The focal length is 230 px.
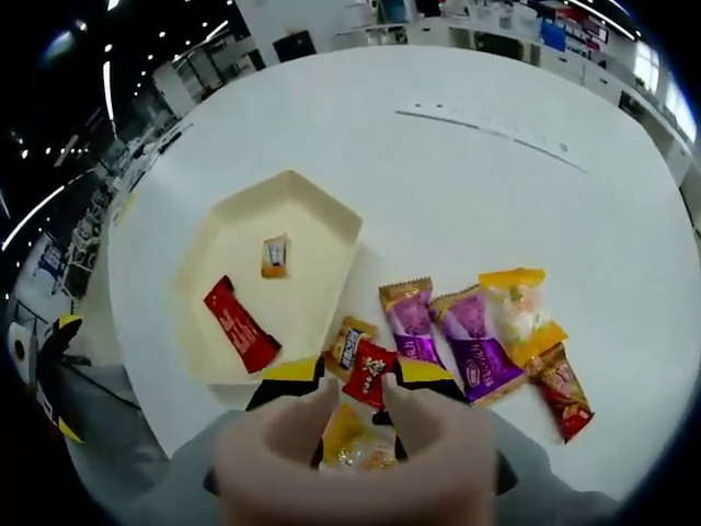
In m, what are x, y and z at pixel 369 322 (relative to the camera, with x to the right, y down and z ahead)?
(0.010, 0.046, 0.163)

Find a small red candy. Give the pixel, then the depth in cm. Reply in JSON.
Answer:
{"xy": [368, 372], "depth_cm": 13.4}

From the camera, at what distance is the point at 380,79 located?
0.39 m

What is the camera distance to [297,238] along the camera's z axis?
0.21 metres

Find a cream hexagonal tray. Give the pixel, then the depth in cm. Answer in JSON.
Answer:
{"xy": [328, 219], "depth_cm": 20.2}

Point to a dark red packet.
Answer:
(561, 389)

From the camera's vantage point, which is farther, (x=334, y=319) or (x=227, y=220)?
(x=227, y=220)

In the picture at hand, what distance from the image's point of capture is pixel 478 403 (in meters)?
0.11

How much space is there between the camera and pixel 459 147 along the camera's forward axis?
0.758 feet

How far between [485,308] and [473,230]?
0.07 meters

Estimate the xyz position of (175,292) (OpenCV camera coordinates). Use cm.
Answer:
(-19.8, 3.7, 19.7)

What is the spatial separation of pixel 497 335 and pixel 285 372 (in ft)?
0.41

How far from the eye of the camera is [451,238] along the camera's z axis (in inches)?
7.09

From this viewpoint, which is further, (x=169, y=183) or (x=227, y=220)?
(x=169, y=183)

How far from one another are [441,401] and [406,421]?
0.02 m

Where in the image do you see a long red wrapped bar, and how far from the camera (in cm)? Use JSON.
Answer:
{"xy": [243, 326], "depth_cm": 16.5}

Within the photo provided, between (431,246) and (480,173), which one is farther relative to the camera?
(480,173)

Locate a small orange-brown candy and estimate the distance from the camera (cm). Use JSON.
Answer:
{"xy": [349, 346], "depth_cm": 14.9}

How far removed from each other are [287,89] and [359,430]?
2.371 feet

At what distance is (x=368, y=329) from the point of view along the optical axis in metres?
0.16

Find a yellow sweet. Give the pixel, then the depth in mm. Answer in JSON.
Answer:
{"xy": [355, 444], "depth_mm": 110}

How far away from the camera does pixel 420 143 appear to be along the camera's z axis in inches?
9.73

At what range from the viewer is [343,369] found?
0.15 metres
